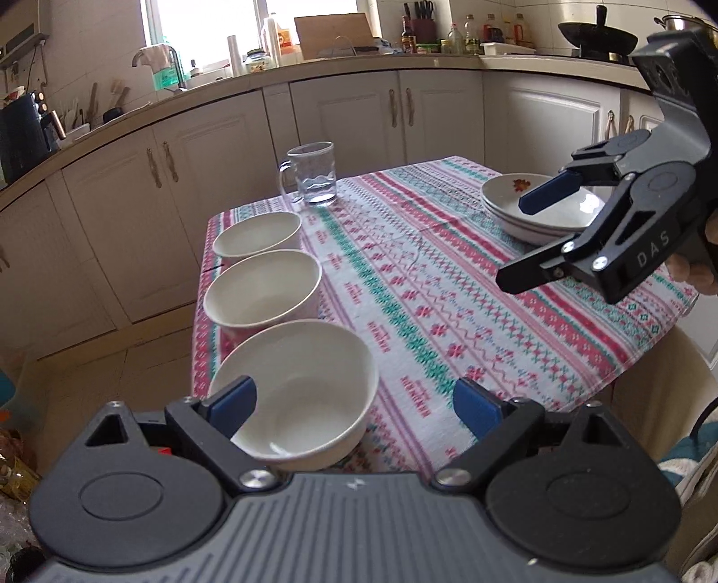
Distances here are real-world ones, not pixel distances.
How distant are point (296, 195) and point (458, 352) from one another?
469 mm

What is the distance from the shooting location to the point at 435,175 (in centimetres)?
60.9

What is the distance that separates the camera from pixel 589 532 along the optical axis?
3.5 cm

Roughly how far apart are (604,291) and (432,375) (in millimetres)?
158

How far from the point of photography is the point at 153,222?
0.977 meters

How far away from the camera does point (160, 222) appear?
3.245ft

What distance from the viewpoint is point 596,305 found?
0.883 ft

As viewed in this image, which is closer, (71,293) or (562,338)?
(562,338)

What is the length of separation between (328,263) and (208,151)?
2.658ft

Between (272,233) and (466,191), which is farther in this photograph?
(466,191)

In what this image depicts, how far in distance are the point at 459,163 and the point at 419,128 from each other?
569 mm

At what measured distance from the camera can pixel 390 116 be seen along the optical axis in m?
1.053

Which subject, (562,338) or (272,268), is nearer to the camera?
(562,338)

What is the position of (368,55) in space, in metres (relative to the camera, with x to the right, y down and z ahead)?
(0.043, -0.800, 0.871)

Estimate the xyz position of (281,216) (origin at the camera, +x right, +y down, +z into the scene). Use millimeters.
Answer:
(-94, -109, 412)

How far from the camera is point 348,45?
118.5cm

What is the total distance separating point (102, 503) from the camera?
0.130 feet

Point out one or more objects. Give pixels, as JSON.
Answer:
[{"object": "glass mug", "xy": [311, 175]}]
